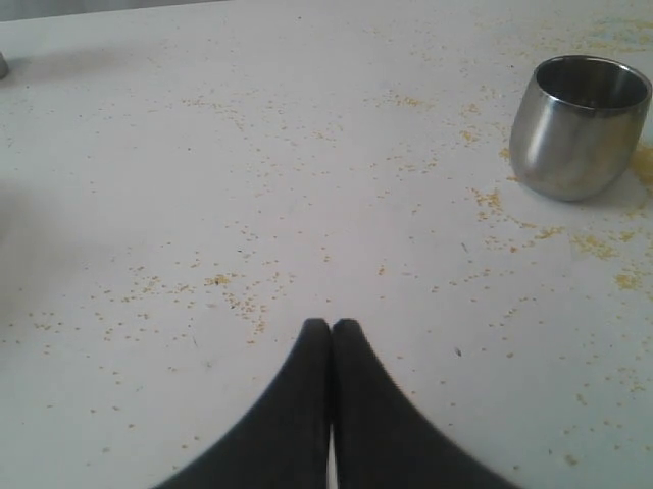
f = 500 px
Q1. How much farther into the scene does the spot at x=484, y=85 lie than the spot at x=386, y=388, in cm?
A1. 37 cm

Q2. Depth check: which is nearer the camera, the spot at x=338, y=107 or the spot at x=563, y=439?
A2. the spot at x=563, y=439

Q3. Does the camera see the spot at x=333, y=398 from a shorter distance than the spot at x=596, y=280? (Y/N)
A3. Y

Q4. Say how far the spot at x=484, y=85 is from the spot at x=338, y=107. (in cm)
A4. 14 cm

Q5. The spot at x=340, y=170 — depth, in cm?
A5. 38 cm

